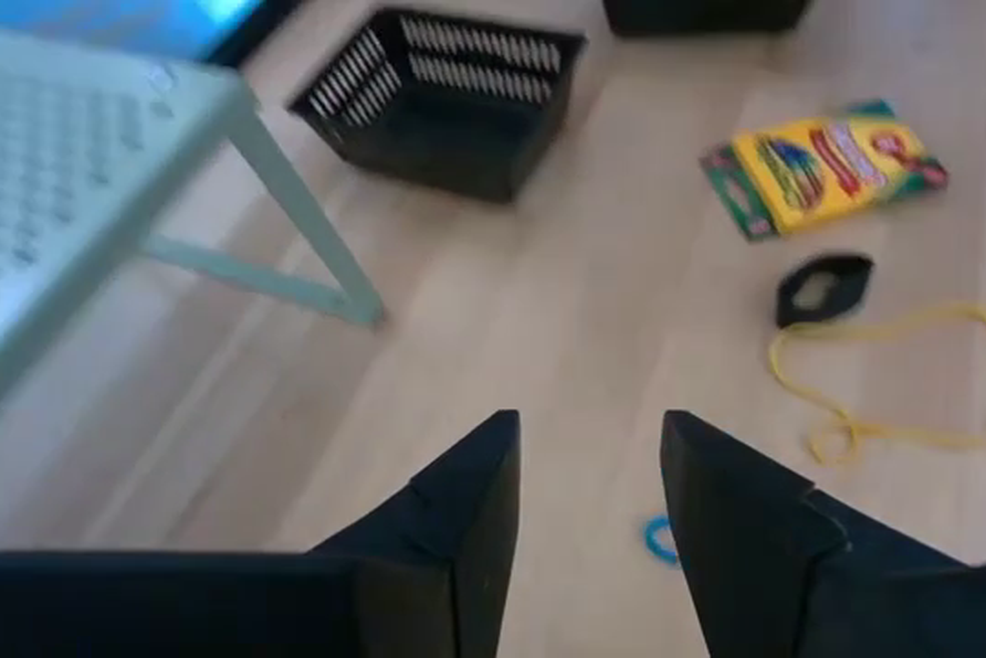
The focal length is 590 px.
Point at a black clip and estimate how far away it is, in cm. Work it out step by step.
Position in the image: (826, 289)
Edges: (777, 296), (867, 281)
Size in the image = sqrt((867 - 777)^2 + (296 - 281)^2) = 91 px
Real size ≈ 4.5 cm
Depth = focal length * real size / size in the image = 590 * 4.5 / 91 = 29.2 cm
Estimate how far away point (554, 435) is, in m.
0.288
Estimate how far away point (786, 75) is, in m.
0.393
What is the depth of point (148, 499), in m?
0.297
